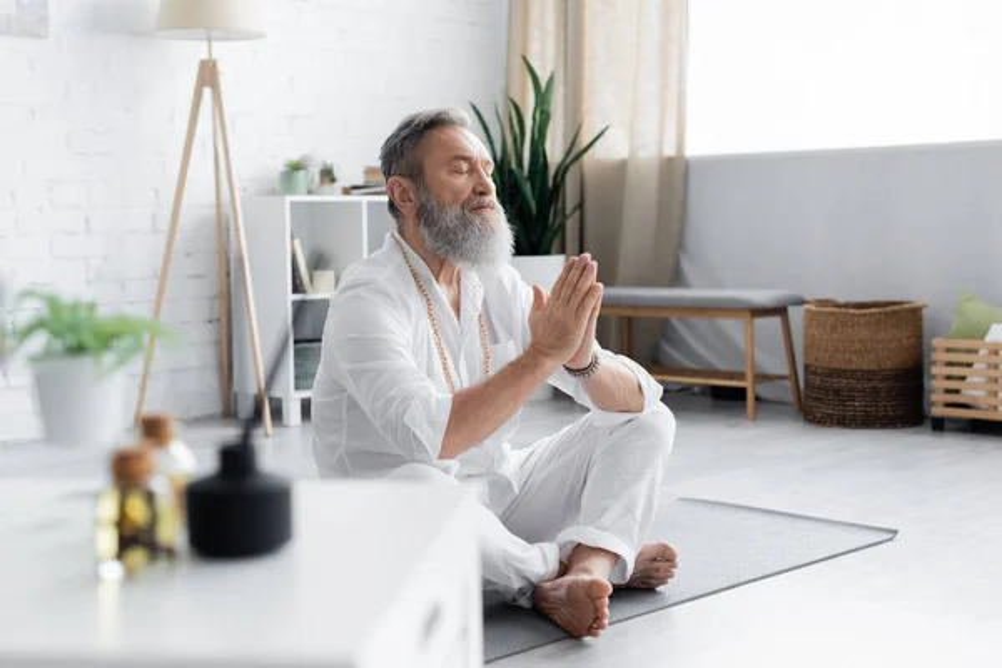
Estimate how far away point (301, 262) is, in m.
5.047
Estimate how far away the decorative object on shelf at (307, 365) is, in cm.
507.0
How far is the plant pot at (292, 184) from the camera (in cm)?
506.2
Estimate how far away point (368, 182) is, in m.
5.238
